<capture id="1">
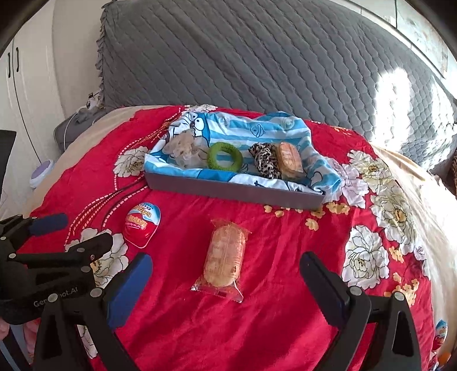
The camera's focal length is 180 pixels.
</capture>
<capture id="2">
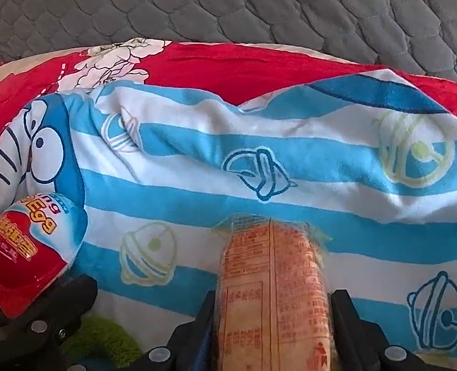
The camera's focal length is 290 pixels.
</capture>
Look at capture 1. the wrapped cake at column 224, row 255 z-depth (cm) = 19.0
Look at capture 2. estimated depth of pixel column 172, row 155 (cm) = 15.5
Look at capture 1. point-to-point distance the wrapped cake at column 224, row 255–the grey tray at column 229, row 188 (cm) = 10.6
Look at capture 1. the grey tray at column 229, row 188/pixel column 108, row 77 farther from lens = pixel column 108, row 77
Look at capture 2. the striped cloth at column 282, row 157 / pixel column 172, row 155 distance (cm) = 6.0
